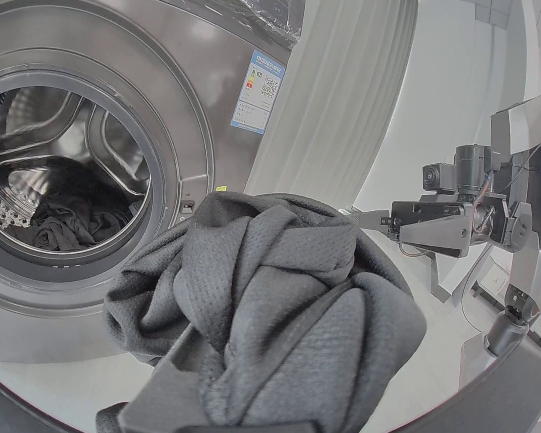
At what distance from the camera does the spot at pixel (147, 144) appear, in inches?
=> The depth is 7.9in.
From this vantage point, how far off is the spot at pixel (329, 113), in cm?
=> It's 112.0cm away.
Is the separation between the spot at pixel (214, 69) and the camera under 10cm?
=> no
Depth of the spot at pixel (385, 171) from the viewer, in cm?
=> Maybe 218.2cm.
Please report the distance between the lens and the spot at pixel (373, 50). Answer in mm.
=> Close to 1107mm.
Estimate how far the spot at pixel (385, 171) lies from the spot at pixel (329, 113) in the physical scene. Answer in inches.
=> Around 56.7in, point to point.
